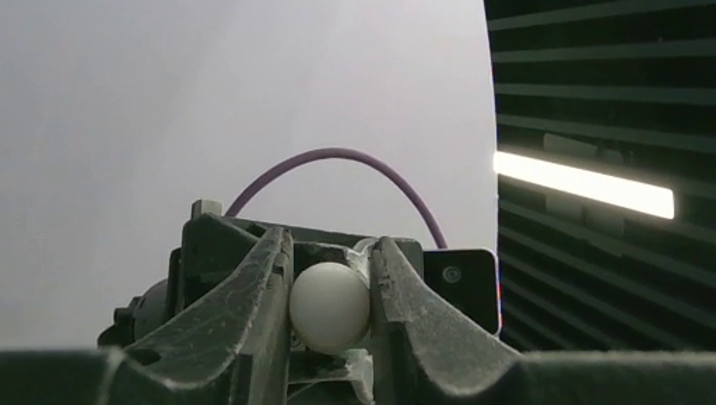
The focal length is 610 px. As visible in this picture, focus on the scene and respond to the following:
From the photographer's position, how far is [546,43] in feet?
8.657

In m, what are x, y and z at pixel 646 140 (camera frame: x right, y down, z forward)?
(1.058, -0.230, 2.227)

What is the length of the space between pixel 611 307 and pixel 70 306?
94.46 inches

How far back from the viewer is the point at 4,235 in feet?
2.362

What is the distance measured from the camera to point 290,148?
31.26 inches

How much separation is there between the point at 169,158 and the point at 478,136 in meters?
0.427

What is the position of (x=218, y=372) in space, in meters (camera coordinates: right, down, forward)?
(-0.015, 0.019, 0.067)

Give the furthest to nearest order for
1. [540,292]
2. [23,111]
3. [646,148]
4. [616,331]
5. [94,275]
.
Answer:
[540,292] > [616,331] > [646,148] > [94,275] > [23,111]

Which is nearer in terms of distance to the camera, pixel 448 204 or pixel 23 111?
pixel 23 111

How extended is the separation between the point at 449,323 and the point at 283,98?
715mm

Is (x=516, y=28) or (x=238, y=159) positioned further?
(x=516, y=28)

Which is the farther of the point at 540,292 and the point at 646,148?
the point at 540,292

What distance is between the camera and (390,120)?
2.707ft

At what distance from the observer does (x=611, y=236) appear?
8.341 feet

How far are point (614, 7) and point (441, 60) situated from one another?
1646 mm

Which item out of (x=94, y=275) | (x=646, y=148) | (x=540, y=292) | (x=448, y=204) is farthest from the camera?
(x=540, y=292)

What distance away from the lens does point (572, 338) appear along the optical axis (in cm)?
292.9

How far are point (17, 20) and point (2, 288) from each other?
12.82 inches

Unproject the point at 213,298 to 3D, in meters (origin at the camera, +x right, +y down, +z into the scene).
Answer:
(-0.023, 0.015, 0.096)

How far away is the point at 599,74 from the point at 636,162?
37.4cm

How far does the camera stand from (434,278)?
11.42 inches

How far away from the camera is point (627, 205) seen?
2354 mm

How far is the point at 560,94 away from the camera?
8.483 ft
